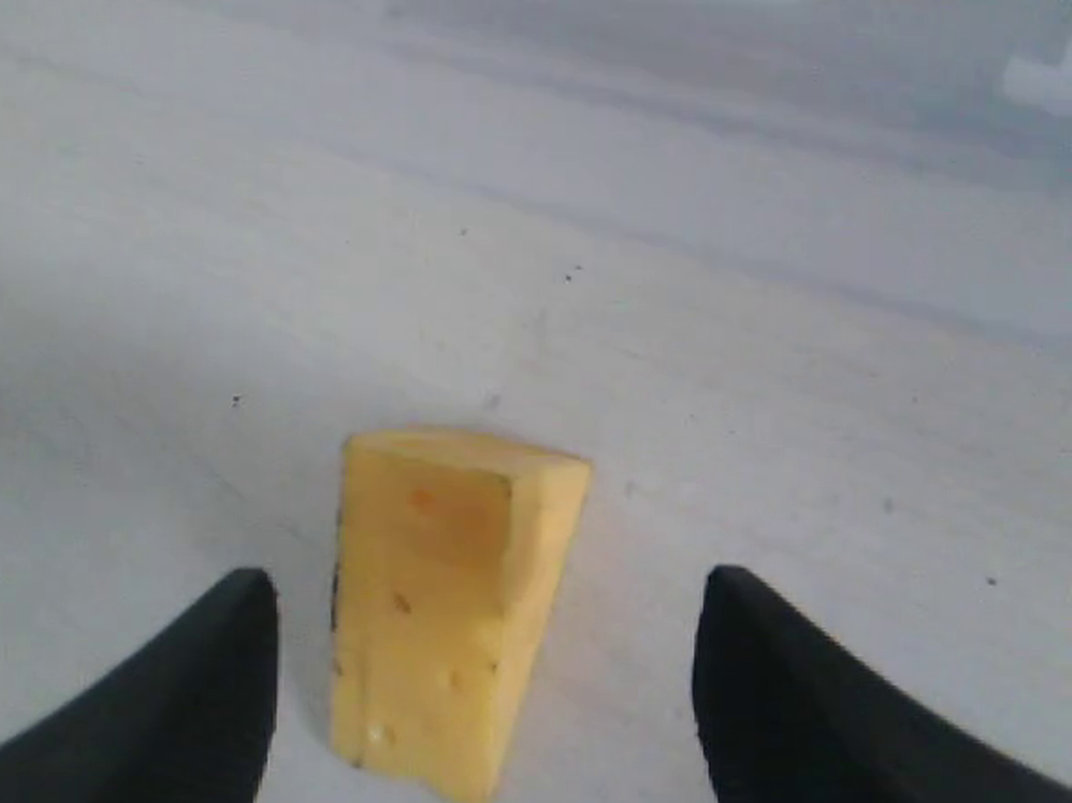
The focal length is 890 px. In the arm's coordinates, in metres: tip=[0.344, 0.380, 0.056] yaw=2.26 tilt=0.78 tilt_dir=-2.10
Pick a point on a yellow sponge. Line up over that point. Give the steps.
Yellow sponge: pixel (449, 610)
Going straight down, the gripper lands at: (579, 663)
Offset right in the picture ≈ -0.015 m
Offset up in the picture ≈ 0.006 m
Picture right, in the arm's axes = (cos(yaw), sin(yaw)) = (cos(2.26), sin(2.26)) = (-0.636, 0.772)
Picture up, in the arm's axes = (-sin(yaw), cos(yaw)) = (-0.772, -0.636)
Move = offset right * picture right + offset up * picture up = -0.015 * (-0.636, 0.772) + 0.006 * (-0.772, -0.636) = (0.005, -0.015) m
Target = tip + move = (0.344, 0.380) + (0.005, -0.015) = (0.349, 0.365) m
Distance to move = sqrt(0.005^2 + (-0.015)^2) = 0.016 m
Lined up before moving (within 0.02 m)? 0.016 < 0.02, so yes
